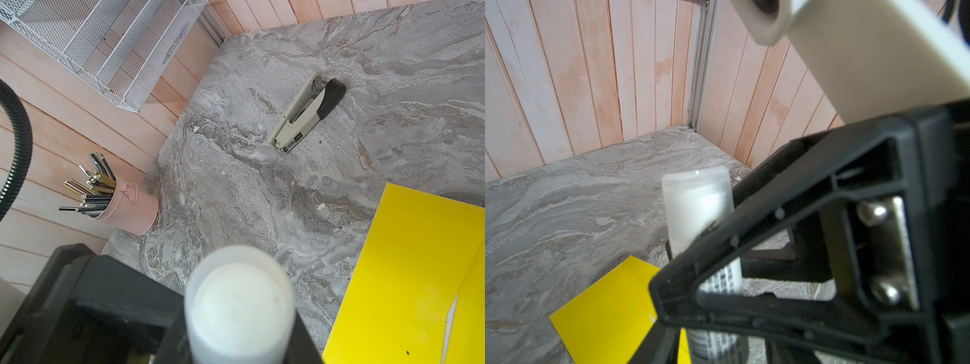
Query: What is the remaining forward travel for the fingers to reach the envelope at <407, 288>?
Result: 13.0 cm
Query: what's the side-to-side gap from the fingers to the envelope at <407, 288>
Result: right: 18.9 cm
